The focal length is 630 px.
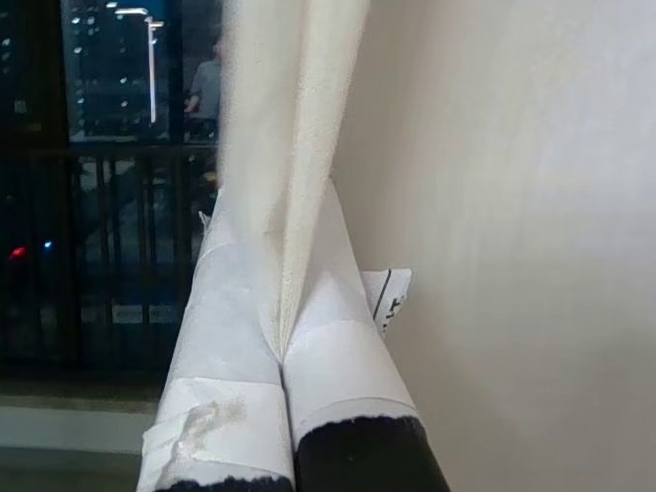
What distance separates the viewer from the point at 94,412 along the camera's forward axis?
1984mm

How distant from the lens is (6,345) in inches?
80.29

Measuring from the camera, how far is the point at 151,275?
198.1cm

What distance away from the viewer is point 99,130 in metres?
1.848

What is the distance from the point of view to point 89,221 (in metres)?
1.918

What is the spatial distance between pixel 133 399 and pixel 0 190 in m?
0.801

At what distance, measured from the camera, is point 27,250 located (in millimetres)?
1938

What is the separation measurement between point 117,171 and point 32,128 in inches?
11.61

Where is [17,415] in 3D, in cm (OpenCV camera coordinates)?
(-103.4, 57.2, 198.5)

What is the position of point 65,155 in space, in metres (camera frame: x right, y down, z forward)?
(-0.806, -0.277, 1.854)

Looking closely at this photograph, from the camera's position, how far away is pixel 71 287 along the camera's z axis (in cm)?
198.2

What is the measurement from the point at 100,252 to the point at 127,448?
655 millimetres

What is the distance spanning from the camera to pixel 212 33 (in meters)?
1.766

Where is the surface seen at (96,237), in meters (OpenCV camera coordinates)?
(-0.734, -0.026, 1.934)

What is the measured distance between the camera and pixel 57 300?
78.46 inches

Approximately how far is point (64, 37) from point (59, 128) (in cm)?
26.8
